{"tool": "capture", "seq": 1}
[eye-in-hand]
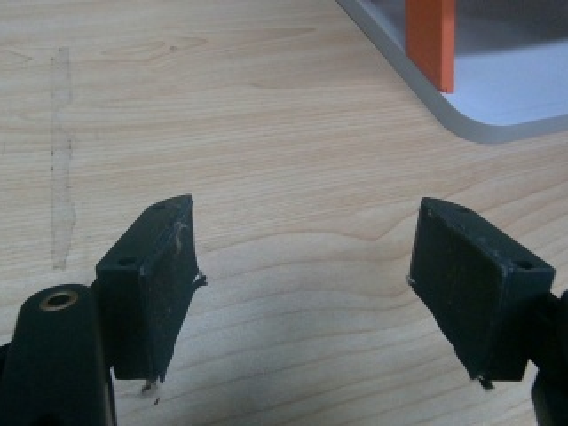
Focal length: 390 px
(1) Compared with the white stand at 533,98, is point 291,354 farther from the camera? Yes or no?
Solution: no
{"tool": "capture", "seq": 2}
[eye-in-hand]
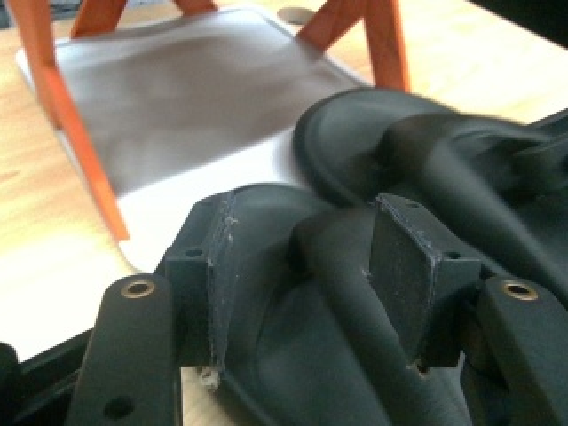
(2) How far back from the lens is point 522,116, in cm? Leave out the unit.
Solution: 35.4
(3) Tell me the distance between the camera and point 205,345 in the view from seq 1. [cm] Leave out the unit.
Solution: 12.7
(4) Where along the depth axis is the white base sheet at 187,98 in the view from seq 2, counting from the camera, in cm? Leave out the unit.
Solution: 29.6
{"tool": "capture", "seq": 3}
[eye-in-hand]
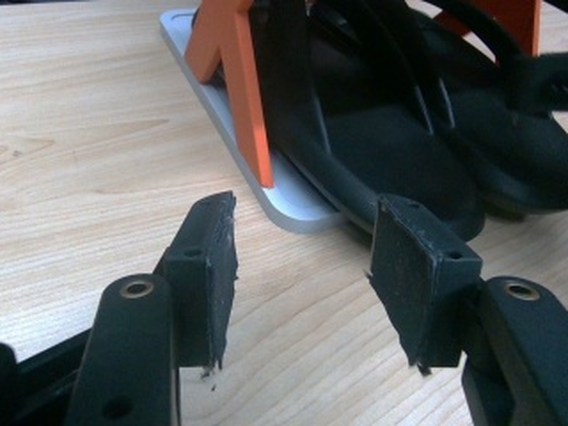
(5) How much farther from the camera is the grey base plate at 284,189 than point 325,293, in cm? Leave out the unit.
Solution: 3.0
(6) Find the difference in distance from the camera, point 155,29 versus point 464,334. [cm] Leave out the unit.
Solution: 26.6
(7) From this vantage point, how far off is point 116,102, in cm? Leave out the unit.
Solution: 26.9
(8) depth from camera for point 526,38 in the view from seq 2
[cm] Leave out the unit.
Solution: 47.5
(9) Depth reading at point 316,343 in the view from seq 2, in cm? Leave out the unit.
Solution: 17.5
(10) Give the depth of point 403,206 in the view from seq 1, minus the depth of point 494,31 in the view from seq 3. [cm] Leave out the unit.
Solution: -12.2
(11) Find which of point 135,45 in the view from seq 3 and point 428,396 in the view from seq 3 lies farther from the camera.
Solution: point 135,45 in the view from seq 3
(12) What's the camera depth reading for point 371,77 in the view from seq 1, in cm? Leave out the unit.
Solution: 22.8
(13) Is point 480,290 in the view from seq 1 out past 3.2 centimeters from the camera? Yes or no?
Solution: yes
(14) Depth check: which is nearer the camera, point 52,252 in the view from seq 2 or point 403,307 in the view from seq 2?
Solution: point 403,307 in the view from seq 2
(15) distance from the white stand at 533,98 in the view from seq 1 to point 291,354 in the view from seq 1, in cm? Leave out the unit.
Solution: 19.3
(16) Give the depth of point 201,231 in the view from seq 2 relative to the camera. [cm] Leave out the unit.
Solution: 8.4
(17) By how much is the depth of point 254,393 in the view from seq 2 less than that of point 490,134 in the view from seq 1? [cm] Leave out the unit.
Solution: 4.0
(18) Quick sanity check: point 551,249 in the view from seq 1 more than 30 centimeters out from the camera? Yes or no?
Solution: no
